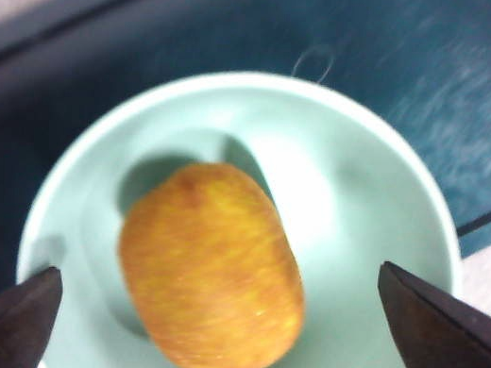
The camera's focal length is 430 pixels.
Give the along-axis distance from the fingertip plane to the bowl seen at <361, 205>. In cm, please. 4.8 cm
How far ahead of the fingertips is the orange-brown oval fruit seen at <210, 267>, measured along the gripper's pointing direction (cm)? 0.8 cm
On which side, left or right, of the fingers is the bowl seen at <361, 205>? right
Looking at the image, how far left or right of the fingertips is the orange-brown oval fruit seen at <210, 267> (cm)? left 0.5 cm
